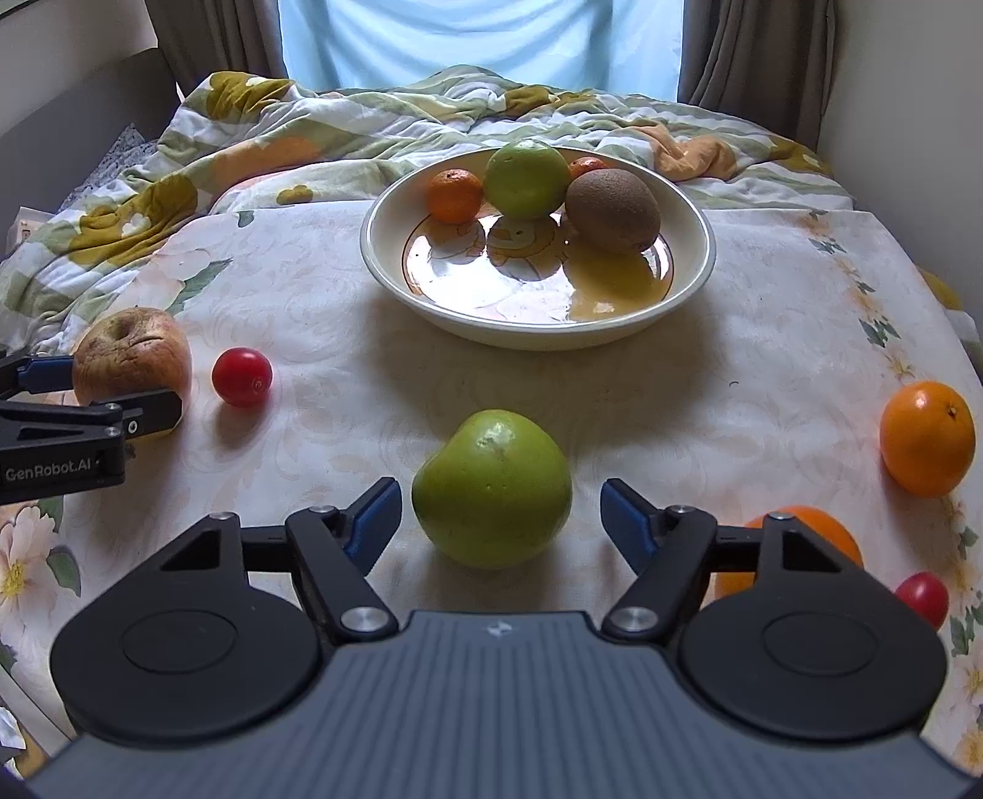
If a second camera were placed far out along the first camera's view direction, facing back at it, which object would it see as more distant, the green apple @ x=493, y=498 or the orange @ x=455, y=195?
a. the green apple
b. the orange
a. the green apple
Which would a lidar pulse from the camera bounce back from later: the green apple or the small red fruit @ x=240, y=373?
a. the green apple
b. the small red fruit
b. the small red fruit
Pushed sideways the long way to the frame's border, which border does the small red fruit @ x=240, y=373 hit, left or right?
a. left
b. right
b. right
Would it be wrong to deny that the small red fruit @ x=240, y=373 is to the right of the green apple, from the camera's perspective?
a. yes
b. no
b. no
